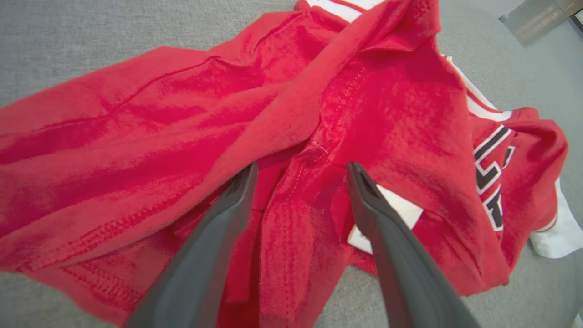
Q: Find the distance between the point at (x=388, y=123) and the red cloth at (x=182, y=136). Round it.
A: Roughly 4in
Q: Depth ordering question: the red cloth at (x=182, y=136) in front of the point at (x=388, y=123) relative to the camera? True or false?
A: True
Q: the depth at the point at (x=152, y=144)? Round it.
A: Roughly 4in
